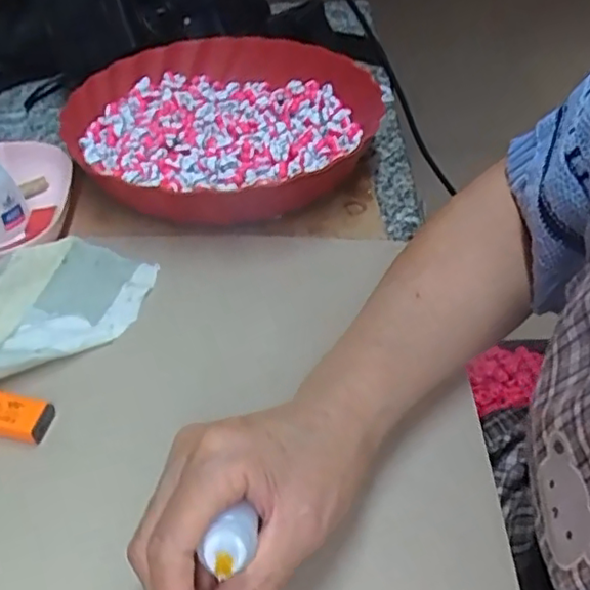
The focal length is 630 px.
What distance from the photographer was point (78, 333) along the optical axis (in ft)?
1.248

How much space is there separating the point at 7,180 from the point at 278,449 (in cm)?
30.0

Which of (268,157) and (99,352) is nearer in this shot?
(99,352)

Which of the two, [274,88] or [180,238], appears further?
[274,88]

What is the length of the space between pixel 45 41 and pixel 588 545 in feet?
2.005

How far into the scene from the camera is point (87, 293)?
405mm

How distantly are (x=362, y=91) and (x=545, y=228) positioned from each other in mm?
259

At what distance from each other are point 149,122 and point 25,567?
370 mm

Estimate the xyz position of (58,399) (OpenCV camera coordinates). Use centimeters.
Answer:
(-13.3, 5.9, 34.8)

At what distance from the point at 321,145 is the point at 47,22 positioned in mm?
317

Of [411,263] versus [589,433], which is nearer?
[589,433]

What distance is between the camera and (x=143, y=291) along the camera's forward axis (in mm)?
410

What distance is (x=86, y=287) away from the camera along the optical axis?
1.341 feet

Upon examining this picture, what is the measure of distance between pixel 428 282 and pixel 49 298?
23.9 cm

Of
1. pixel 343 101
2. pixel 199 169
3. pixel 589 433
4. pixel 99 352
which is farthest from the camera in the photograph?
pixel 343 101

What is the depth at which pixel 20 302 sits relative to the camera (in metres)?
0.402

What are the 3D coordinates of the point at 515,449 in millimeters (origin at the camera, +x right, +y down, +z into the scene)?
(143, 100, 411)

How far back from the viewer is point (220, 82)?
0.598 meters

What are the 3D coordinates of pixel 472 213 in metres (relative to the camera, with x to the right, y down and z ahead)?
(0.109, -0.050, 0.397)

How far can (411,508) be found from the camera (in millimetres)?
313

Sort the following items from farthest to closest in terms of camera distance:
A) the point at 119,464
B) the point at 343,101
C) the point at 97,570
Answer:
the point at 343,101
the point at 119,464
the point at 97,570

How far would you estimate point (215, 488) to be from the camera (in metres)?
0.238

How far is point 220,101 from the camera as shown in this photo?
1.898 ft
